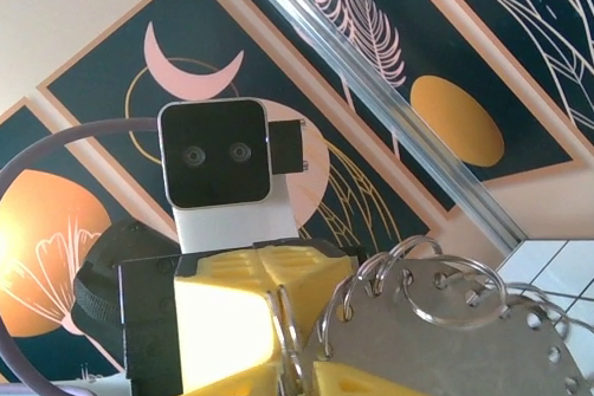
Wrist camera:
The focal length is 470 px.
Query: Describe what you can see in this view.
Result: Yellow gripper fingers are at the bottom, next to a grey metal plate with holes along its edge and metal rings threaded through them. Above the fingers is a black, rounded-square device with two round lenses and a cable. Behind it are dark prints with pink and gold shapes, crossed by a diagonal metal rail, with some white tiles at the right.
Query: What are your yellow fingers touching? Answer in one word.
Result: Rings
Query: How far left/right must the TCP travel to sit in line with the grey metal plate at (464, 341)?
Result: 4.0 cm to the right, approximately.
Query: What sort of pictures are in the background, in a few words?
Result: Dark framed prints with abstract botanical shapes
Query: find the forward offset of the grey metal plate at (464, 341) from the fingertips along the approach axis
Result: Something like 1.8 cm.
